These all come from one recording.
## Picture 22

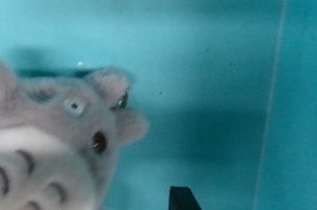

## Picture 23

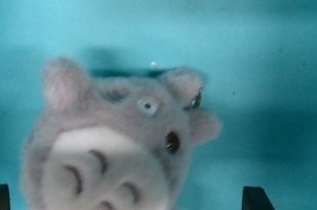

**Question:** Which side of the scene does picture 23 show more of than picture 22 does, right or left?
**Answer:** left

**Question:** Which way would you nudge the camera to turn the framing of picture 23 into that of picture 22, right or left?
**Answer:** right

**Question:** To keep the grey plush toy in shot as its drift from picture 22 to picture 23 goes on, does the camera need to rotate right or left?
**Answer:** right

